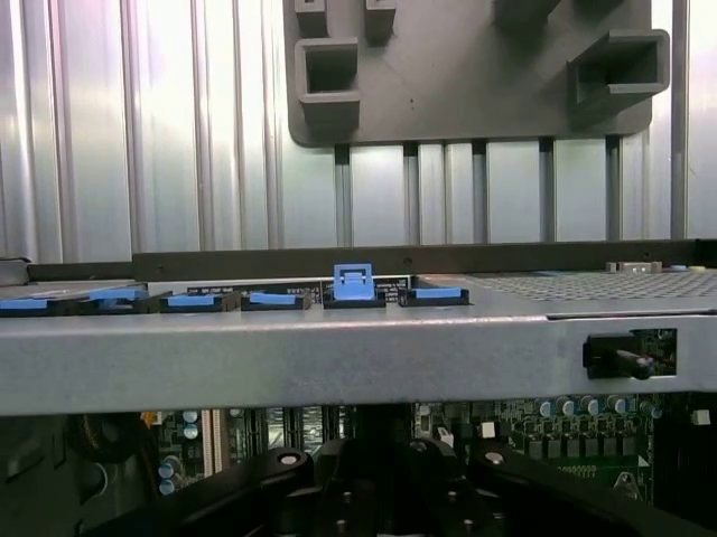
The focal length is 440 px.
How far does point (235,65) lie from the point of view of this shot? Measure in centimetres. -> 25 cm
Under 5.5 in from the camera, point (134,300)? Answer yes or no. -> Yes
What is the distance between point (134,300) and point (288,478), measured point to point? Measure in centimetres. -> 6 cm
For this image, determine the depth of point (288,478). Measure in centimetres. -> 9 cm
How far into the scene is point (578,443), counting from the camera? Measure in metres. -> 0.24 m
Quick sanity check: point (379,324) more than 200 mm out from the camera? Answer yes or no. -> No
